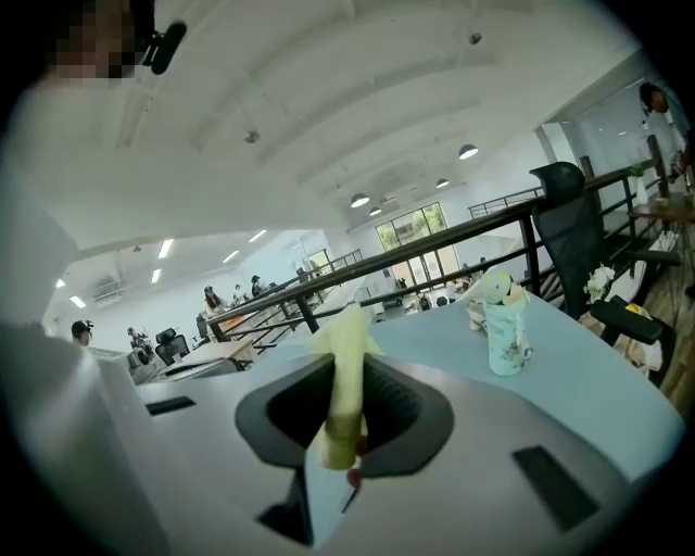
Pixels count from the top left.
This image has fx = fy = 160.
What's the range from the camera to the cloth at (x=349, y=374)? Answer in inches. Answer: 3 in
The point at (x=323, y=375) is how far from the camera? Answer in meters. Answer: 0.08 m
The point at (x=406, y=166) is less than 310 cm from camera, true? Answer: No
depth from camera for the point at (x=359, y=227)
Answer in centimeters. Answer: 699 cm
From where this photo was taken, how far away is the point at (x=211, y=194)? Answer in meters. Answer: 1.99 m
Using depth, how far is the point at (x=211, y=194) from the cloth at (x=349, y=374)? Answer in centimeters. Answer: 315 cm
